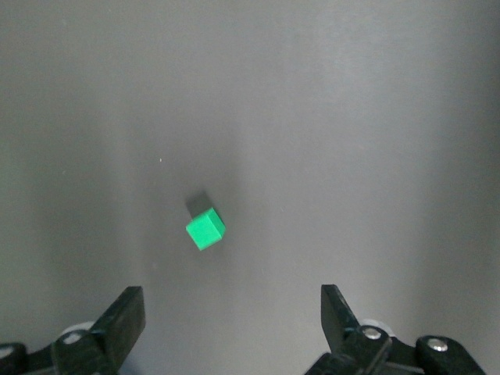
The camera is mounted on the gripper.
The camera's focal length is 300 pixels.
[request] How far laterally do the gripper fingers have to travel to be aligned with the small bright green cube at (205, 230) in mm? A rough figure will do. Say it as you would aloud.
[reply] fifty-two millimetres left
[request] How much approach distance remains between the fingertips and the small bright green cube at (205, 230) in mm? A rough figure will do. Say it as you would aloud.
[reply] two hundred forty millimetres
